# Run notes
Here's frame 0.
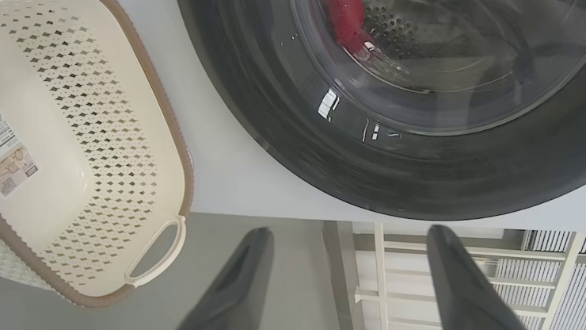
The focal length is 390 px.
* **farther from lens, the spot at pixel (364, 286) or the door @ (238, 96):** the spot at pixel (364, 286)
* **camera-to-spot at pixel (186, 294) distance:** 30.8 inches
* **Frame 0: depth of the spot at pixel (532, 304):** 61.9 inches
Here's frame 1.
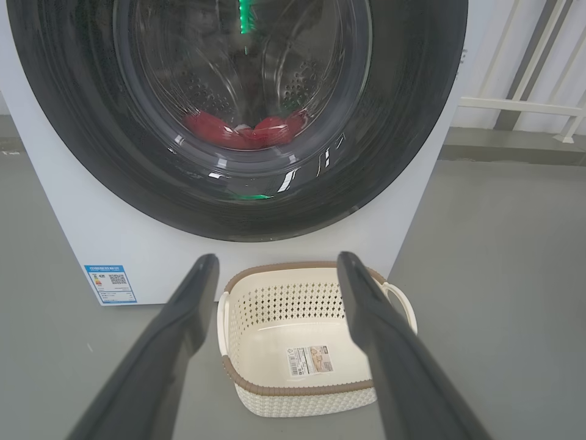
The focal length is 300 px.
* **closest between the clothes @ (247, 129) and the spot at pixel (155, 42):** the spot at pixel (155, 42)
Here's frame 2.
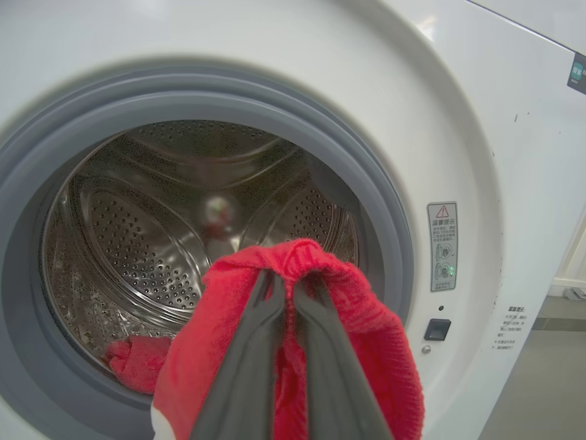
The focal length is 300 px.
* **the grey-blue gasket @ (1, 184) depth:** 6.7 inches
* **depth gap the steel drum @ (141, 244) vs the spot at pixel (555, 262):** 11.4 inches
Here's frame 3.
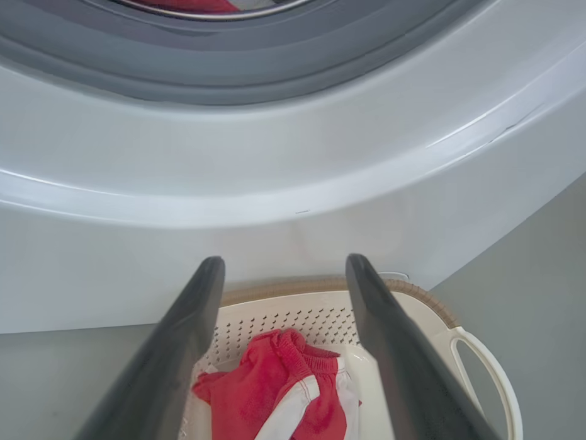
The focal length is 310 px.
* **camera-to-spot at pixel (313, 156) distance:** 8.2 inches
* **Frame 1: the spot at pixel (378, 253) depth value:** 23.5 inches
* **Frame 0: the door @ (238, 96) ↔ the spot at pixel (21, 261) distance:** 9.8 inches
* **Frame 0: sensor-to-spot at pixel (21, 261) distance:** 14.3 inches
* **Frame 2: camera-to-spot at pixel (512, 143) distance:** 8.7 inches
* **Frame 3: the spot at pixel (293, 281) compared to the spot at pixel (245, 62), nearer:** the spot at pixel (245, 62)
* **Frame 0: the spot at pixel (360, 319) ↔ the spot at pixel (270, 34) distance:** 76.1 inches
